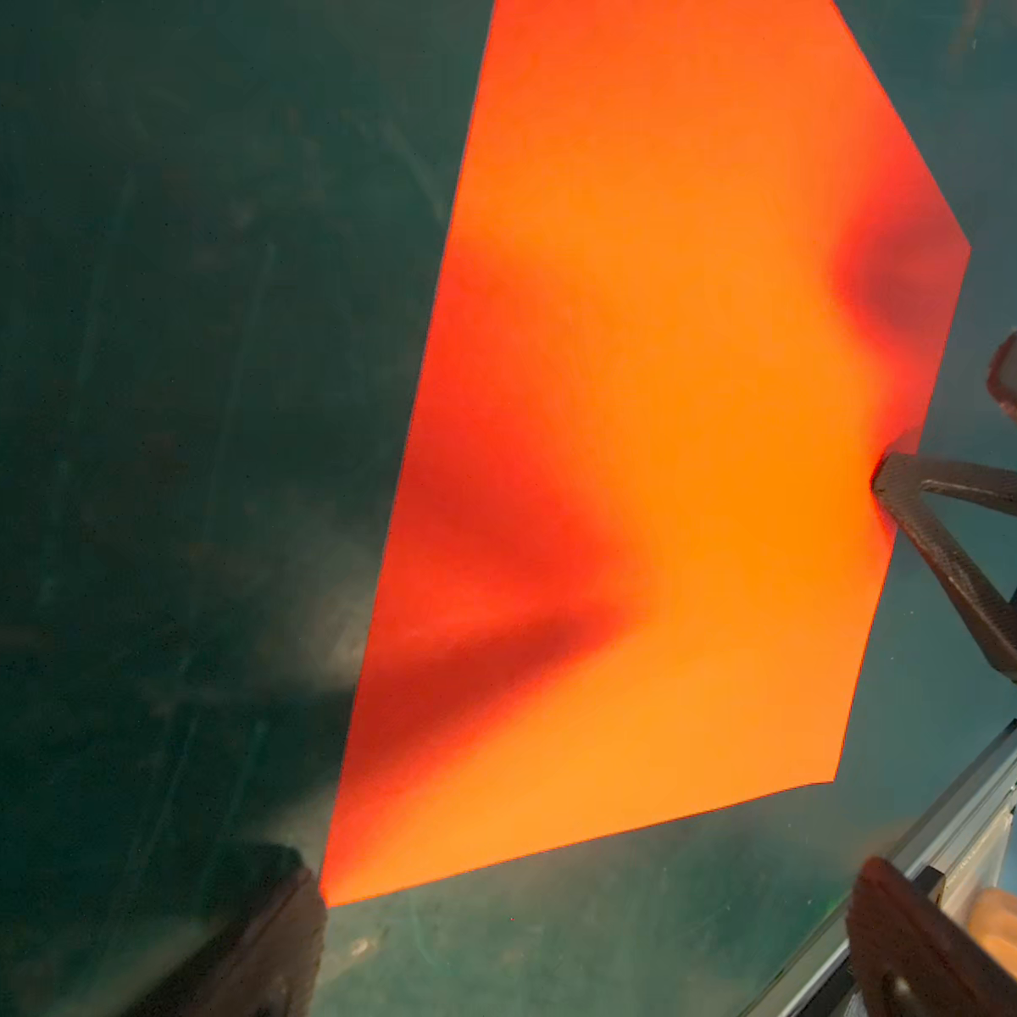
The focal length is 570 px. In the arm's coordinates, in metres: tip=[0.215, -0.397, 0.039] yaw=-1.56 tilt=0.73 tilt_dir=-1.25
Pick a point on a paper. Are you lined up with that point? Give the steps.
Paper: pixel (706, 256)
Where the gripper would land if lowered vertically: (489, 786)
Error right in the picture ≈ 0.058 m
Error up in the picture ≈ 0.099 m
Picture right, in the arm's axes = (cos(yaw), sin(yaw)) = (cos(-1.56), sin(-1.56)) = (0.011, -1.000)
Picture up, in the arm's axes = (-sin(yaw), cos(yaw)) = (1.000, 0.011)
Move = error right * picture right + error up * picture up = 0.058 * (0.011, -1.000) + 0.099 * (1.000, 0.011) = (0.100, -0.057) m
New position = tip + move = (0.215, -0.397) + (0.100, -0.057) = (0.315, -0.454) m
Length of the move = sqrt(0.100^2 + (-0.057)^2) = 0.115 m
Lined up (within 0.02 m)? 0.115 >= 0.02, so no
